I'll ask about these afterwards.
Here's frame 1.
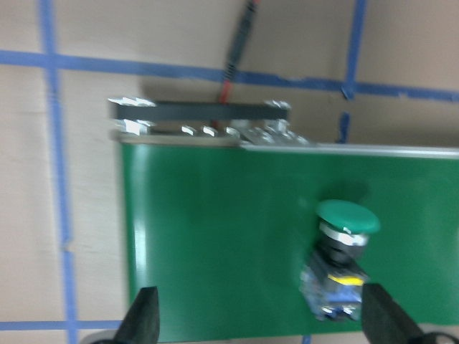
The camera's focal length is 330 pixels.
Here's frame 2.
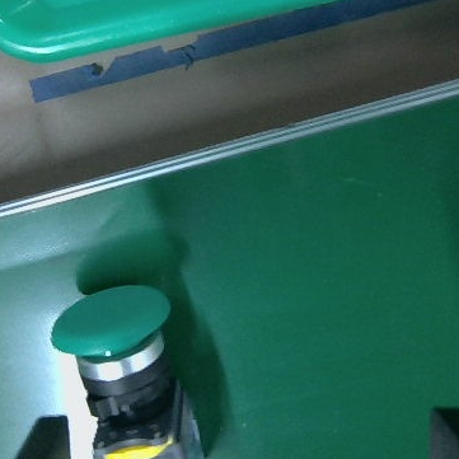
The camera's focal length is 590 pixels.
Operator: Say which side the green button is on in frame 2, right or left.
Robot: Left.
